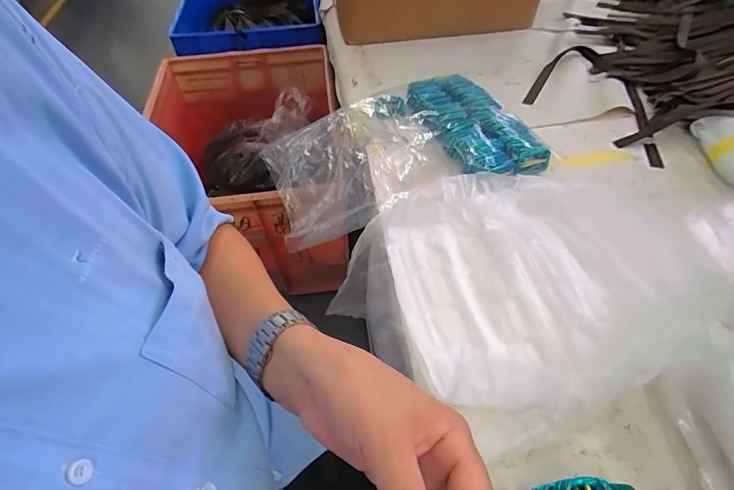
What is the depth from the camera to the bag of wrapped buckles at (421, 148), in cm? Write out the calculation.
Opposite edges: (286, 238), (551, 153)
Real size across the line of sight ≈ 39.6 cm
Apparent size = √((551 − 286)² + (238 − 153)²) = 278 px
Focal length ≈ 380 px
Depth = focal length × real size ÷ apparent size = 380 × 39.6 ÷ 278 = 54.1 cm
